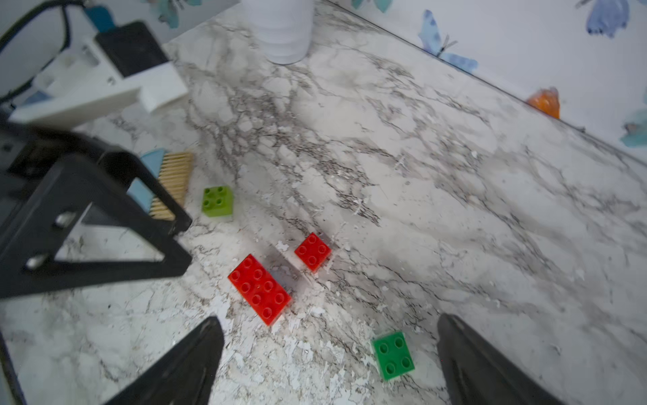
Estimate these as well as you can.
The long red studded plastic brick seen at [254, 283]: which way does the green brick seen at [392, 350] have to move to get there, right or left?
left
Quick one: in the image, is the green brick seen at [392, 350] down or up from the long red studded plastic brick seen at [254, 283]?
down
Will moving the gripper forward by 38 millimeters overshoot the green brick seen at [392, 350] at the fingertips?
no
